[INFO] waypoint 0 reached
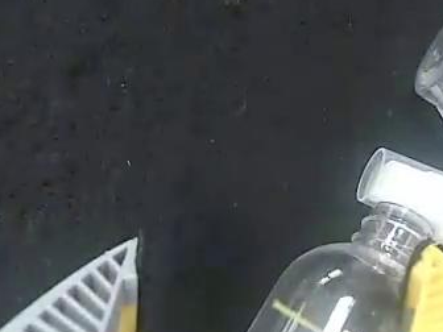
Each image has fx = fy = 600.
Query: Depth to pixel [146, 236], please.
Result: 0.174 m.
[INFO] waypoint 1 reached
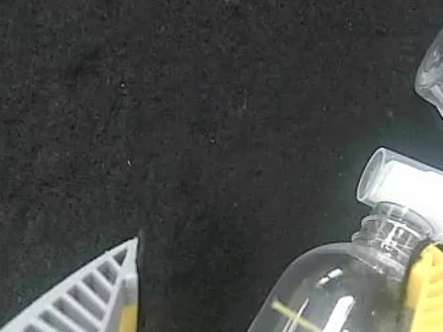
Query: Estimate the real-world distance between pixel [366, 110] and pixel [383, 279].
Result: 0.080 m.
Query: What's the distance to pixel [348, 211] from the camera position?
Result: 0.184 m.
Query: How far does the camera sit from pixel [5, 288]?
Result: 0.162 m.
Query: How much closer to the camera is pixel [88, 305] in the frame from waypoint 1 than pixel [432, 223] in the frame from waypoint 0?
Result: 0.060 m.
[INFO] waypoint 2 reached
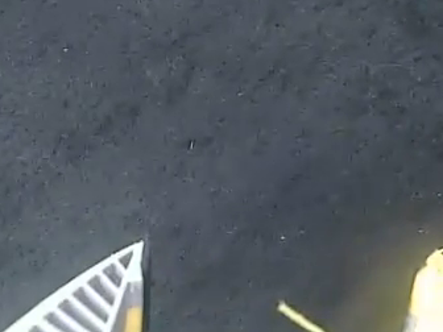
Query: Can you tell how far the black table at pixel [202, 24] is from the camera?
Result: 0.217 m.
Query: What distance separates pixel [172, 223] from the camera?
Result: 0.208 m.
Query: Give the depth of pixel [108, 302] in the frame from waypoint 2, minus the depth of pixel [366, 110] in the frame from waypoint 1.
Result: -0.082 m.
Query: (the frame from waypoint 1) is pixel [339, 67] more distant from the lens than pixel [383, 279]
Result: Yes.
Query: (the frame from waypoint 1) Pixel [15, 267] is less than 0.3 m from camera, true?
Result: Yes.
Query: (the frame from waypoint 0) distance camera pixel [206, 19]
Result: 0.195 m.
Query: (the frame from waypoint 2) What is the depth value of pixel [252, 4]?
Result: 0.216 m.
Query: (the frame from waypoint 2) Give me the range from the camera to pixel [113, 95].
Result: 0.218 m.
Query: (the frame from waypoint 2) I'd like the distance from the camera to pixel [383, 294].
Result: 0.196 m.
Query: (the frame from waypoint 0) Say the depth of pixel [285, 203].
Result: 0.183 m.
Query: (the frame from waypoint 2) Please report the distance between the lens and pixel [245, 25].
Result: 0.215 m.
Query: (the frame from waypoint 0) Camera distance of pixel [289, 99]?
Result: 0.192 m.
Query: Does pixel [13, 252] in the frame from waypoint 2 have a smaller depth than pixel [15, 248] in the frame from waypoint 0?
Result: No.
